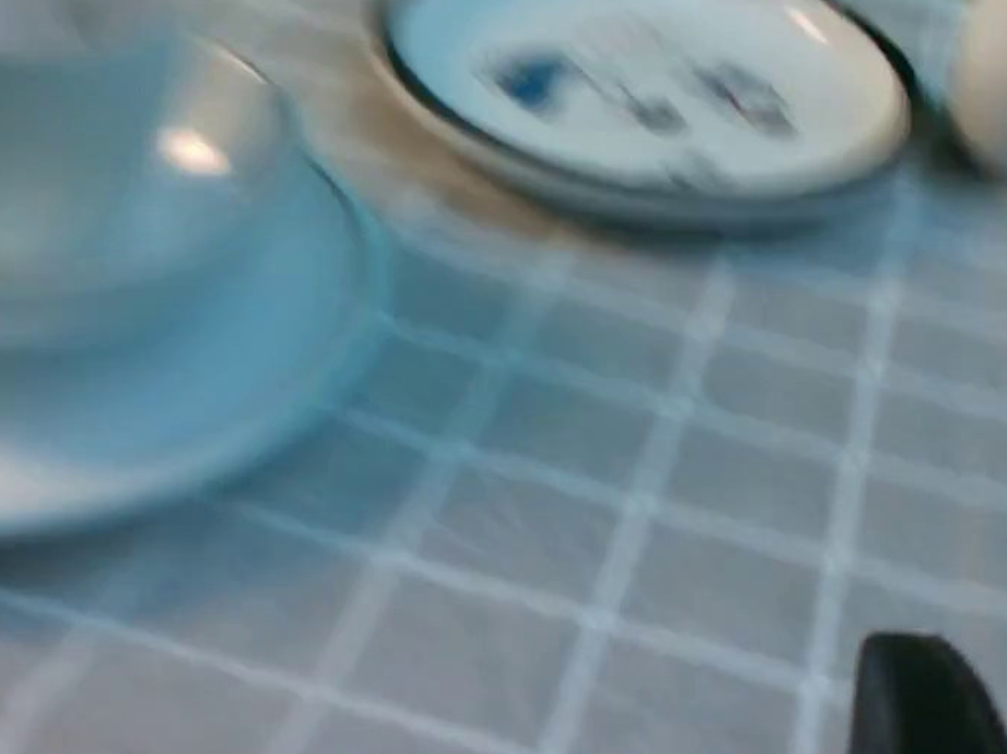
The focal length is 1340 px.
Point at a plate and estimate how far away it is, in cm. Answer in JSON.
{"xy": [649, 77], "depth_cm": 46.5}
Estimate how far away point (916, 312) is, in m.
0.40
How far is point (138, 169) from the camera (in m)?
0.31
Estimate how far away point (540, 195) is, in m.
0.41
